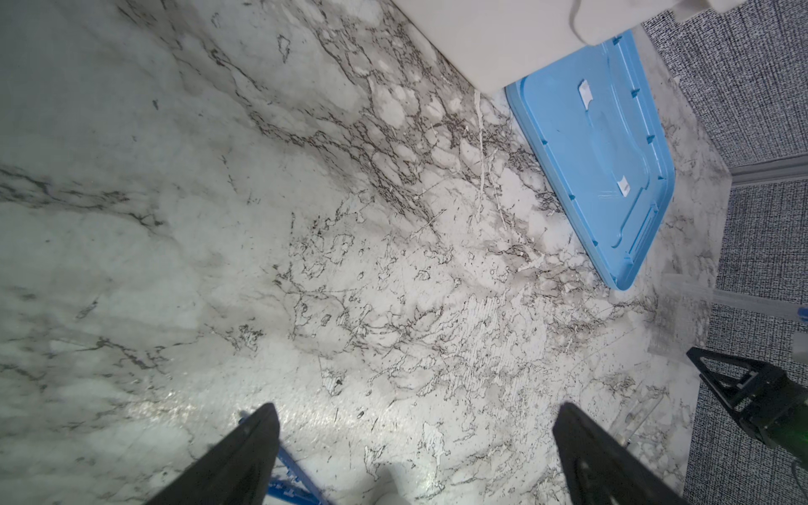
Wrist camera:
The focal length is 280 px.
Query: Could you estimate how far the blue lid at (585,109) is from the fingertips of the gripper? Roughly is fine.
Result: I'd put it at 408 mm.
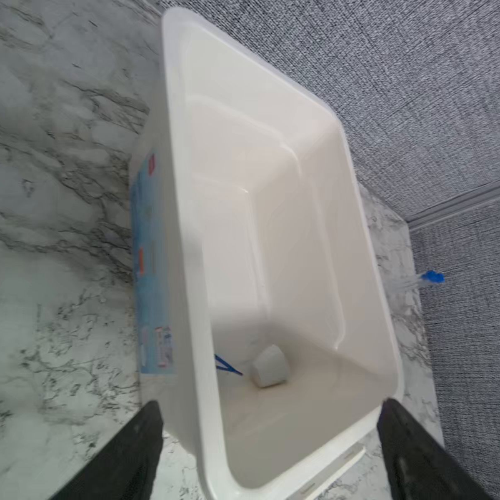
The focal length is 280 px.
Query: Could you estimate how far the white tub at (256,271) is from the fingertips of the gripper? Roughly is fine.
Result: I'd put it at 334 mm.
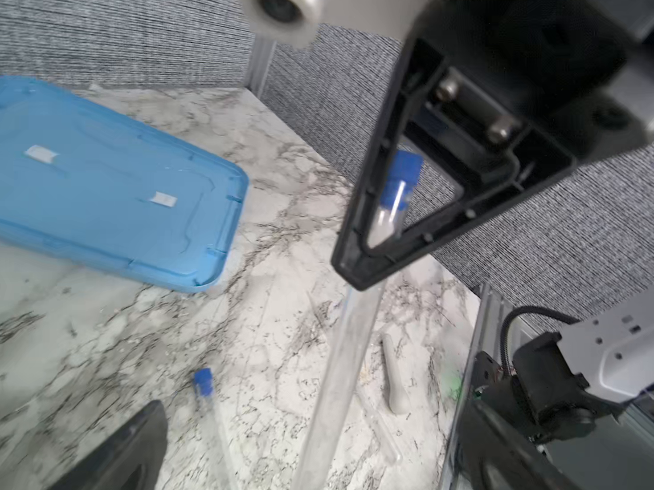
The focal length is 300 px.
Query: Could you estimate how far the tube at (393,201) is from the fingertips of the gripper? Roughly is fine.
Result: I'd put it at 73 mm.
